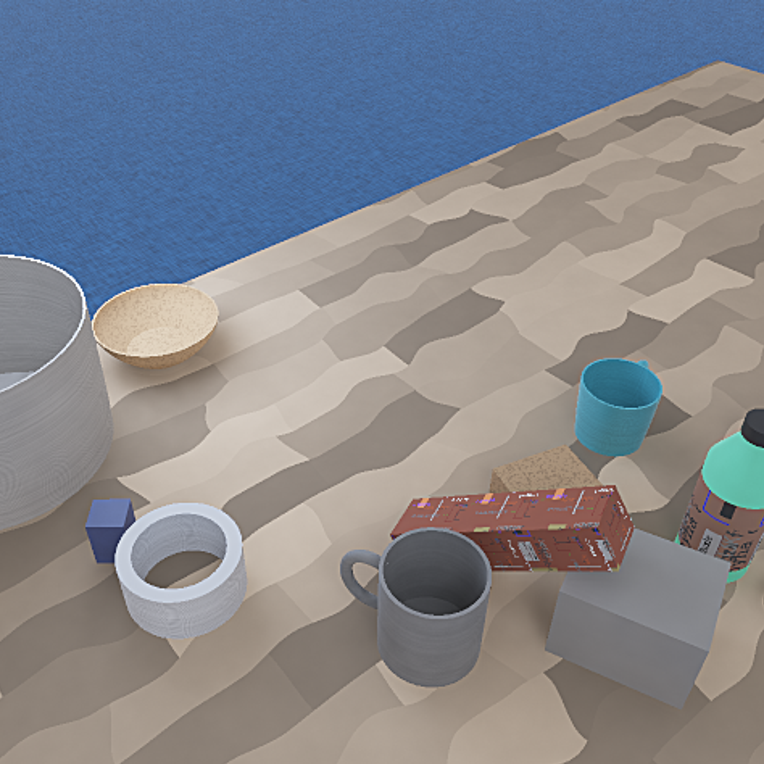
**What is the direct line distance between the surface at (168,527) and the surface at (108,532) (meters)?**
Approx. 0.048 meters

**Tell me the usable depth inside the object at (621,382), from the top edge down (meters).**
Approx. 0.061 meters

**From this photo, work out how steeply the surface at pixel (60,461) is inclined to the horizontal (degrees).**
Approx. 89°

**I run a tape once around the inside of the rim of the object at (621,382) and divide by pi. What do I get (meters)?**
Approx. 0.071 meters

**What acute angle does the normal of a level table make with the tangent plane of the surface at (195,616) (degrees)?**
Approx. 0°

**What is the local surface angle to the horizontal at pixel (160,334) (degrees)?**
Approx. 2°

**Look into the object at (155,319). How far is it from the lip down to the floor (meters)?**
Approx. 0.040 meters

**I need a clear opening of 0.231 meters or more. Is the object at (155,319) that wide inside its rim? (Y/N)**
N

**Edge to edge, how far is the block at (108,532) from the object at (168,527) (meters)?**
Approx. 0.005 meters

